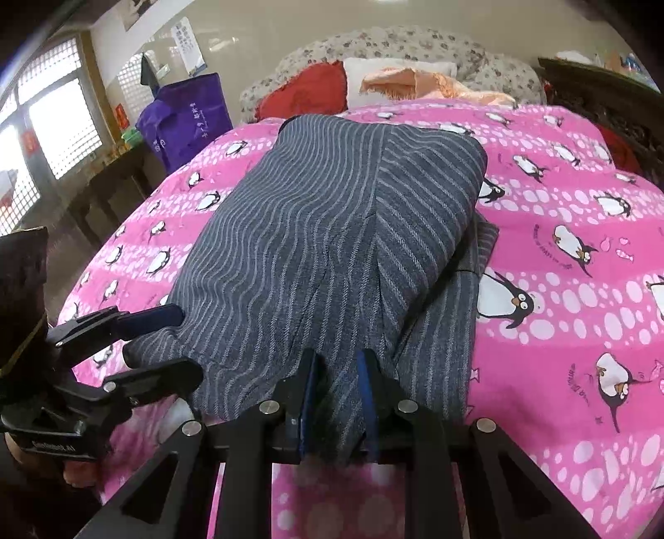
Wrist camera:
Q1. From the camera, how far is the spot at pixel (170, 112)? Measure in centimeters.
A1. roughly 53.2 cm

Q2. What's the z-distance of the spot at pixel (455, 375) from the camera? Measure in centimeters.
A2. roughly 11.8 cm

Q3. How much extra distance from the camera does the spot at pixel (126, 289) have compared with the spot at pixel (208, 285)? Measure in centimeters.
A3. roughly 11.7 cm

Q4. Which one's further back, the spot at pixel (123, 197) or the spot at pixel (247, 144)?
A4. the spot at pixel (123, 197)

